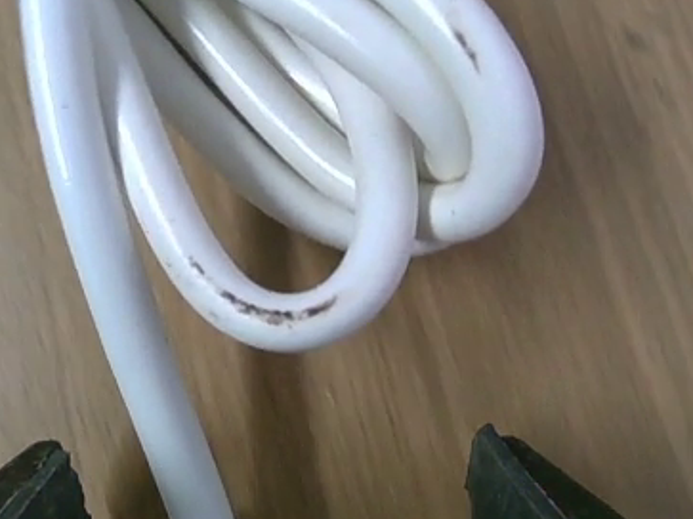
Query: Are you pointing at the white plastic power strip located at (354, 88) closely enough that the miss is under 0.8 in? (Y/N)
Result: N
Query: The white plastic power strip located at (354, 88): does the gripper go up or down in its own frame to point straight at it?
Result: In gripper coordinates, the vertical direction toward the white plastic power strip located at (354, 88) is up.
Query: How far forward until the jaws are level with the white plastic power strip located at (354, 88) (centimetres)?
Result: Along the gripper's pointing direction, the white plastic power strip located at (354, 88) lies ahead of the fingertips by 1.5 cm.
